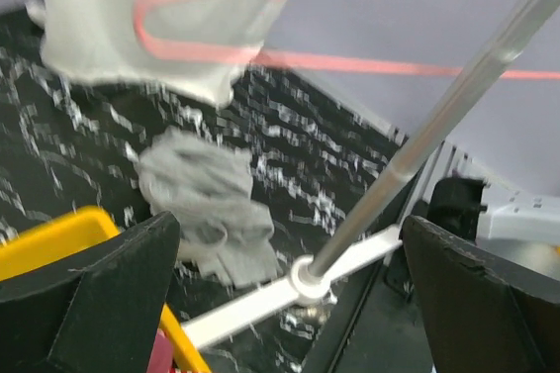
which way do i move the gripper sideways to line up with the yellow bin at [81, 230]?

left

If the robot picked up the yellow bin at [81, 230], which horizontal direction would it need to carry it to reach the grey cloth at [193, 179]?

right

